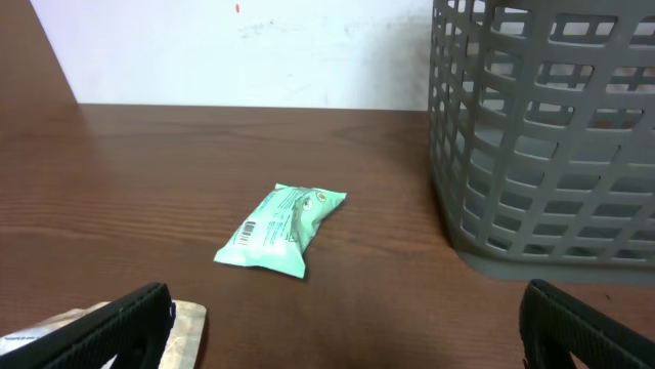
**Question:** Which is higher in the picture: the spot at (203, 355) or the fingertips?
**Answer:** The fingertips.

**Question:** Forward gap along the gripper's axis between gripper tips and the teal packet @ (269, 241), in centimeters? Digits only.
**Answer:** 17.1

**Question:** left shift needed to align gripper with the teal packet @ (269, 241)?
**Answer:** Yes.

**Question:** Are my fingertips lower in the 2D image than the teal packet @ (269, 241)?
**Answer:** Yes.

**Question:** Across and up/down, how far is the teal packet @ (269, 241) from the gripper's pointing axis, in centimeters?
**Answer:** left 5.2, down 10.1

